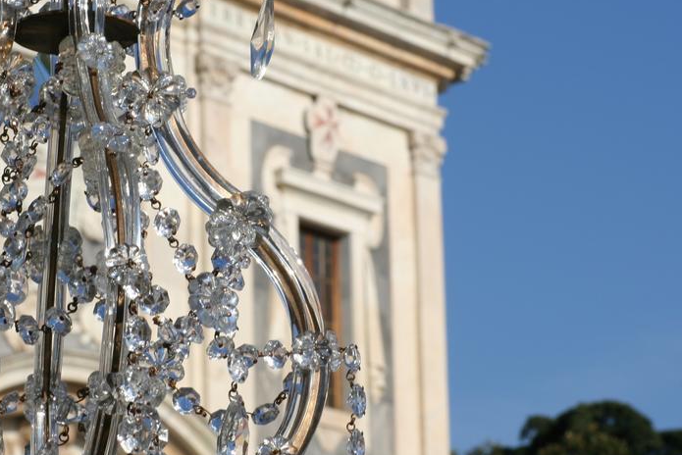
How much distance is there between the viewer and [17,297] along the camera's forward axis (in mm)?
7207

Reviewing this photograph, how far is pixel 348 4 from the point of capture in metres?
25.4

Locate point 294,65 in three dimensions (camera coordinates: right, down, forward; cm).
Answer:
(-32, -114, 2503)

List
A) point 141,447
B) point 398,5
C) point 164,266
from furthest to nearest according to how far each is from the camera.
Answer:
point 398,5 > point 164,266 > point 141,447

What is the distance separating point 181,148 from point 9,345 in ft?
44.4

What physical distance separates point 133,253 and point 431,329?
1875cm

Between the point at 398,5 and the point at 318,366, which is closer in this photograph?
the point at 318,366

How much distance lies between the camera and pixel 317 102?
25199 mm

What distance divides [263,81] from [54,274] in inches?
686

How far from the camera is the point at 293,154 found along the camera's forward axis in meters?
24.7

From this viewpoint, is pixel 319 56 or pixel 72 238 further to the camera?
pixel 319 56

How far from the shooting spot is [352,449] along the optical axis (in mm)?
7681

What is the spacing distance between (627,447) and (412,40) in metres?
19.6

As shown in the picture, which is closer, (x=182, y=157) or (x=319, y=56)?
(x=182, y=157)

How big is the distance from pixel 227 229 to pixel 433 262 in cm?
1869

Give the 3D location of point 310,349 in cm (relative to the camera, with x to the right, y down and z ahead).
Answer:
(-6, 25, 738)

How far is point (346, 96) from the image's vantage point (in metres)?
25.6

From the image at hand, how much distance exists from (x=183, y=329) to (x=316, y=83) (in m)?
18.3

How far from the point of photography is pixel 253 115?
80.3 ft

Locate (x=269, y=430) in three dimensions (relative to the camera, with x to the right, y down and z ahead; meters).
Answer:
(-0.45, 1.28, 22.47)

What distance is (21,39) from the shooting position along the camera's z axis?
7.67m

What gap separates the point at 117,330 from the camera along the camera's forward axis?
22.7 ft

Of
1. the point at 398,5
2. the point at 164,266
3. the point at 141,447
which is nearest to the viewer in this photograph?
the point at 141,447
